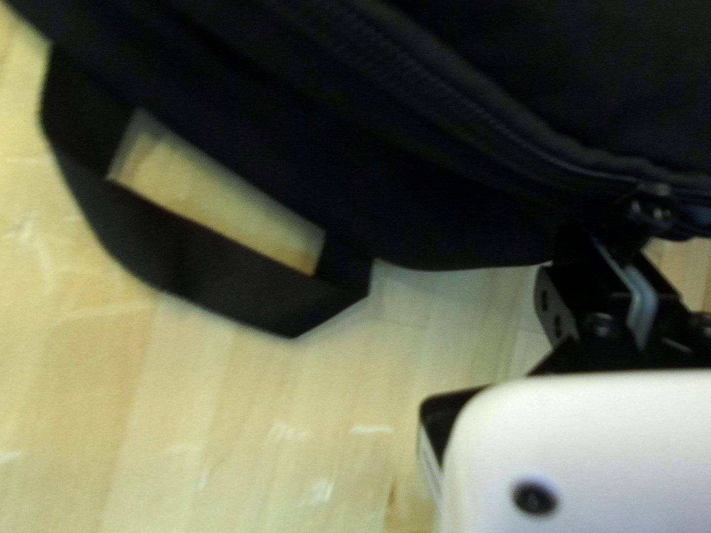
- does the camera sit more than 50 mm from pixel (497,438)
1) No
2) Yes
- 2
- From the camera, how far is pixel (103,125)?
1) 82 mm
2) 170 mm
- 2
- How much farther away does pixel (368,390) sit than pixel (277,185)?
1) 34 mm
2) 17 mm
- 1
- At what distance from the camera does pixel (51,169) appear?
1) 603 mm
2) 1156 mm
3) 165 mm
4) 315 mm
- 3
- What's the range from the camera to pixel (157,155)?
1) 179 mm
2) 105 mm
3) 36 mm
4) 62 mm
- 1
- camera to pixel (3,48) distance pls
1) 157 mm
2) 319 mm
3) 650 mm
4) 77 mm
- 1
